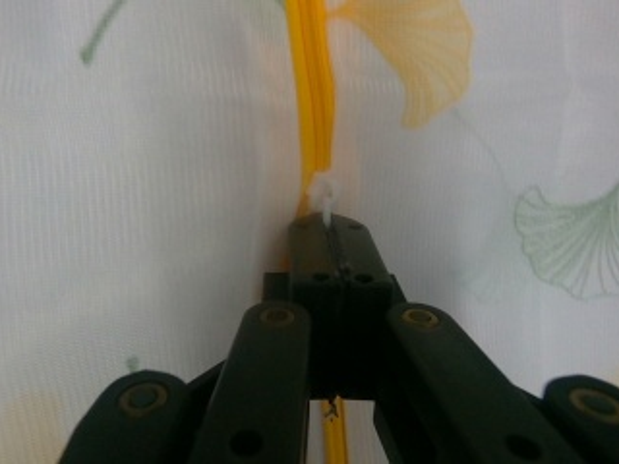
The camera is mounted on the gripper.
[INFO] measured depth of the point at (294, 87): 0.106 m
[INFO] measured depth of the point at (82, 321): 0.112 m
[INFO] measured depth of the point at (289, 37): 0.120 m
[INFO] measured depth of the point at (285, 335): 0.068 m
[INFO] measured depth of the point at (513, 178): 0.144 m
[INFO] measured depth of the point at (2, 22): 0.099 m
